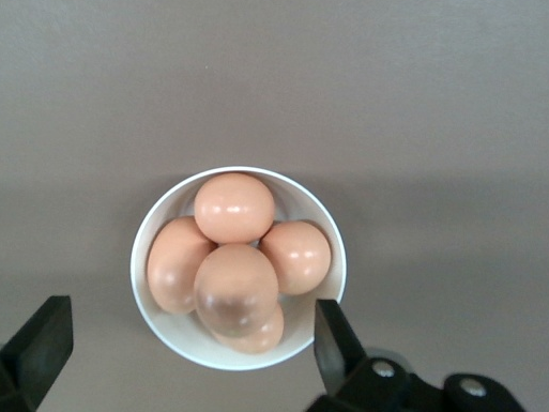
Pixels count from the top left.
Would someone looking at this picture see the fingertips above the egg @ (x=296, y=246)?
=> No.
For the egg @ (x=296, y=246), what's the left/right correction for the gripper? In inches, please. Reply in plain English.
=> The sideways correction needed to align the end effector with the egg @ (x=296, y=246) is 2.0 inches right.
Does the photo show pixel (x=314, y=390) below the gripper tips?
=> Yes.
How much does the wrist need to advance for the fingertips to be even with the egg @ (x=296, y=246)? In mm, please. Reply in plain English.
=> Projected onto the approach axis, the distance from the fingertips to the egg @ (x=296, y=246) comes to 59 millimetres.
